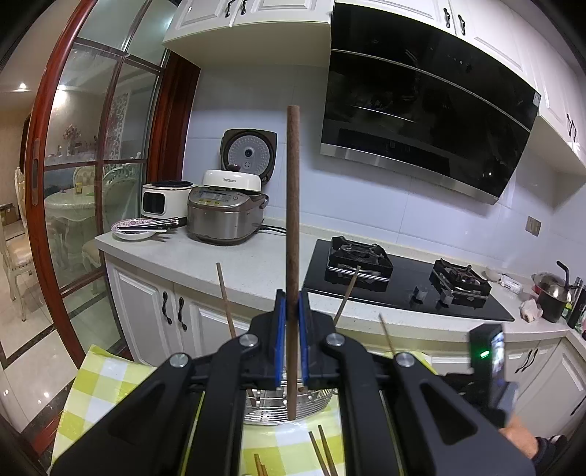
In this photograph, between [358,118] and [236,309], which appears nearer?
[236,309]

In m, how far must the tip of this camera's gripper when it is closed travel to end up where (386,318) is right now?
0.452

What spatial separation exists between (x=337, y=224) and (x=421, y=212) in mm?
418

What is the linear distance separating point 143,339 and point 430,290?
1138 millimetres

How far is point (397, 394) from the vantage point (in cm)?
5.5

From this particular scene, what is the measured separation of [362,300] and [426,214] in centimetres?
66.7

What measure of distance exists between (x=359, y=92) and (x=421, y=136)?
292mm

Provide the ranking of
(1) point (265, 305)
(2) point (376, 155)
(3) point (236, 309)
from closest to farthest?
(1) point (265, 305)
(3) point (236, 309)
(2) point (376, 155)

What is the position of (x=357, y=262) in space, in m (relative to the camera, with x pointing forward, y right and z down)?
(0.690, 0.205, 0.066)

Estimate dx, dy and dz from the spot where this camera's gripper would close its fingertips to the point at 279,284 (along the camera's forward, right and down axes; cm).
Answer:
(45.0, -3.3, 7.7)

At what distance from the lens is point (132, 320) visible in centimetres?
72.1

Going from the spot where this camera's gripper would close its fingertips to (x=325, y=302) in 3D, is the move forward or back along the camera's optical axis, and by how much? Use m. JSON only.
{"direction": "forward", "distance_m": 0.395}

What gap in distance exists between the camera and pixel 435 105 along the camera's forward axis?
1.936 feet

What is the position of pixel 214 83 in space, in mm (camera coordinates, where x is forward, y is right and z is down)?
(941, -417, -844)

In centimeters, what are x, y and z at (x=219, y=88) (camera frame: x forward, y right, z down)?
(94.5, -38.5, -80.5)

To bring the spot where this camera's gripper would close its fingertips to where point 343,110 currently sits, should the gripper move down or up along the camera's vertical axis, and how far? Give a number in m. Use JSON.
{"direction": "up", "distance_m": 0.521}

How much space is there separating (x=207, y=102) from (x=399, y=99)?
93.7 centimetres

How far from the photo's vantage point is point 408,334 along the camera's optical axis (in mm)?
471

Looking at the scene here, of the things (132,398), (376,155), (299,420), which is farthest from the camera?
(376,155)

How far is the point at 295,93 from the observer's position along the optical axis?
89.8cm

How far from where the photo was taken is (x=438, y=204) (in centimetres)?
91.5

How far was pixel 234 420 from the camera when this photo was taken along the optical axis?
0.044 metres

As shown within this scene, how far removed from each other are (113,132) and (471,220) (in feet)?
5.848

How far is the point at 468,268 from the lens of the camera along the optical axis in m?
0.756

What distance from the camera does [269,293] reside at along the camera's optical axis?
53.2 centimetres

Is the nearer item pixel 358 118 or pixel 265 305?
pixel 265 305

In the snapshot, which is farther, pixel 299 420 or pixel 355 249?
pixel 355 249
